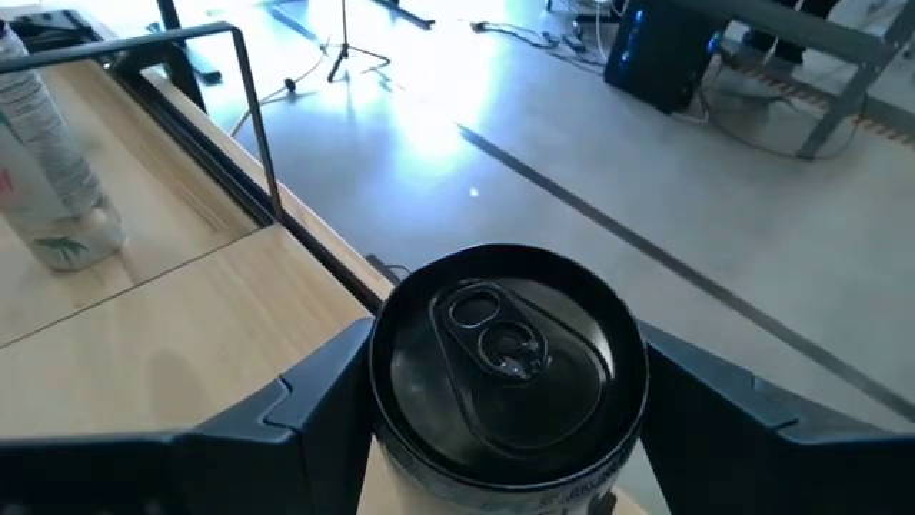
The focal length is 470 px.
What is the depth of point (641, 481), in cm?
113.1
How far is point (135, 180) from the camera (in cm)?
40.8
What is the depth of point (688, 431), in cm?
7.7
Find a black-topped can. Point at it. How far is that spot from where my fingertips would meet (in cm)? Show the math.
Where the fingertips would meet: at (511, 337), depth ≈ 10.9 cm
Black-topped can: at (509, 365), depth ≈ 8.1 cm
Forward = object depth − fingertip depth = 8.1 − 10.9 = -2.8 cm
Right of the fingertips ≈ -0.3 cm
Down from the fingertips ≈ 0.0 cm
Total distance = √(forward² + right² + down²) = √((-2.8)² + (-0.3)² + 0.0²) = 2.8 cm
